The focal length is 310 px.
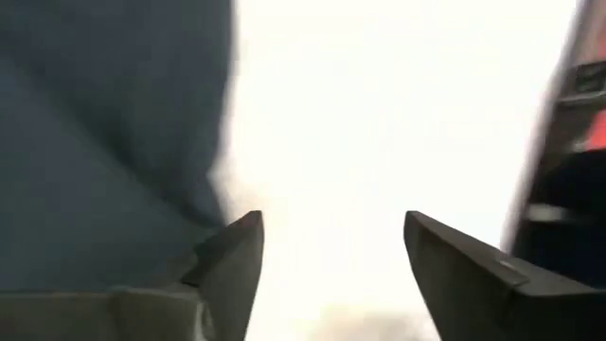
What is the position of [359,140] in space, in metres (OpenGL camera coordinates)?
(0.045, 0.028, -0.258)

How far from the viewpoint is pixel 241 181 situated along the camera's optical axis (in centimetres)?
21.8

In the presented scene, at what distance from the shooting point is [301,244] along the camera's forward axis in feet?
0.78

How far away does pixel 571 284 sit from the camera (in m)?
0.06

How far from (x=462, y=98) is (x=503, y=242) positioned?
0.17 metres

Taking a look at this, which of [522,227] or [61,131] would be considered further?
[522,227]

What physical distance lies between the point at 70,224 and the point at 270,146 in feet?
0.42

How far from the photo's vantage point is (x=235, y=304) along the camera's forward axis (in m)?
0.08

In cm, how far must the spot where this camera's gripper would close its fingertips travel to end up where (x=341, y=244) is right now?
15.0

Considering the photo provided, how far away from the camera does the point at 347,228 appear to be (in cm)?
25.5

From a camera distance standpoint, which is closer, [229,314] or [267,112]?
[229,314]

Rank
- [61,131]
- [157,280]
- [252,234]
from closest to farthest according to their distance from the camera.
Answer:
1. [157,280]
2. [252,234]
3. [61,131]

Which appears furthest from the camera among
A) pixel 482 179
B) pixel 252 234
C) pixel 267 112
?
pixel 482 179

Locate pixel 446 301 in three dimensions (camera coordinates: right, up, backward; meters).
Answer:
(0.037, -0.034, -0.081)

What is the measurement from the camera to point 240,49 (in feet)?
0.70

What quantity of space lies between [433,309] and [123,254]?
15.2 centimetres

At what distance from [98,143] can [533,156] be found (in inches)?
16.64

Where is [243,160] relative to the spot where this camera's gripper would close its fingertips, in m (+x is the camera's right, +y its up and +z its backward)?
(-0.054, 0.028, -0.109)

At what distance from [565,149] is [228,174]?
356 mm

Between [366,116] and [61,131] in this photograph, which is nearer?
[61,131]

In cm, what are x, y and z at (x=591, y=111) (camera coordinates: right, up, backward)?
(29.7, 6.5, -31.5)

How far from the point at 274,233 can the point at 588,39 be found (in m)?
0.45

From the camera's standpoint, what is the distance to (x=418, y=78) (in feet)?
0.93

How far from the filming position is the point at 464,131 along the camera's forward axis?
1.019 ft

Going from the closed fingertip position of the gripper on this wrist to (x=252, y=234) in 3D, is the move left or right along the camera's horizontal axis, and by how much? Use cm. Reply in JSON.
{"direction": "left", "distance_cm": 2.5}

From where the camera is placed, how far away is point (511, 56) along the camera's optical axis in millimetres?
338

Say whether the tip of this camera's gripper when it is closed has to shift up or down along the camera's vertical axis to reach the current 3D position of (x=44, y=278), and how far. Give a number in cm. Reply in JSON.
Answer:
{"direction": "down", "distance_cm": 3.1}
